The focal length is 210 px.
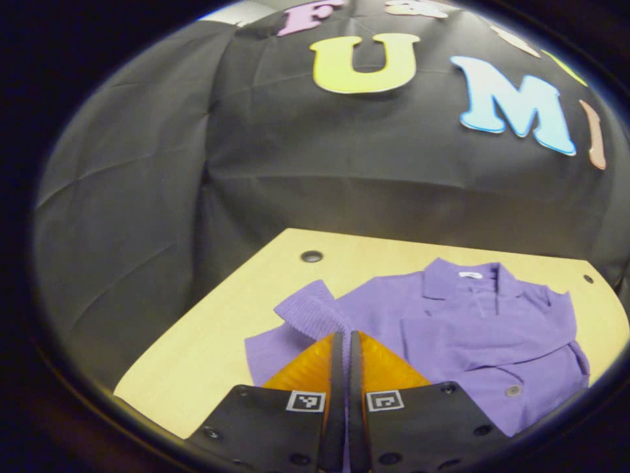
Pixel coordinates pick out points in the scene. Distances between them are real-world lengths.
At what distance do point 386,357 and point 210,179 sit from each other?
0.990 meters

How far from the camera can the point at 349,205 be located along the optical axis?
63.7 cm

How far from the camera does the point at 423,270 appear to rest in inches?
17.96

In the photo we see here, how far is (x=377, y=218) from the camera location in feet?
2.014

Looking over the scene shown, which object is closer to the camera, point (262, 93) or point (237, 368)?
point (237, 368)

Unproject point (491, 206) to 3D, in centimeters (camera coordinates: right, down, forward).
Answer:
(49.2, -10.3, 43.4)

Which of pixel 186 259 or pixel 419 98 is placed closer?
pixel 419 98

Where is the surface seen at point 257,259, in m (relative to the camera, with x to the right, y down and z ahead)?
(-0.158, 0.070, 0.554)

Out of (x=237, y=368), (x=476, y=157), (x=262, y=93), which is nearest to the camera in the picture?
(x=237, y=368)

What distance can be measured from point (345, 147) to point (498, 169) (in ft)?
1.486

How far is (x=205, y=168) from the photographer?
84.3cm

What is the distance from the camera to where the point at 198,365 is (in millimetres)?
230

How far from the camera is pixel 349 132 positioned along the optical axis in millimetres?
545

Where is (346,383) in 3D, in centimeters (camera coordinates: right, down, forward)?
(1.1, 7.5, 7.2)

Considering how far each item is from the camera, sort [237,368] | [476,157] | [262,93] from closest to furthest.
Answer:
[237,368], [476,157], [262,93]

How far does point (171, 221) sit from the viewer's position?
72.0 centimetres

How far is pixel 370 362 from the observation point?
0.088 m

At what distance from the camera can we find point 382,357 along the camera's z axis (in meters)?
0.092

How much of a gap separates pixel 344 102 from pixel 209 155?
24.88 inches

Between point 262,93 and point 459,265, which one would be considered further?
point 262,93

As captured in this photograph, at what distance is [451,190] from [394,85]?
0.395 meters

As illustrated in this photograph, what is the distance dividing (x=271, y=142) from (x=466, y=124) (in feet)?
2.048

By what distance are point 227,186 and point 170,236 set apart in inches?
13.43
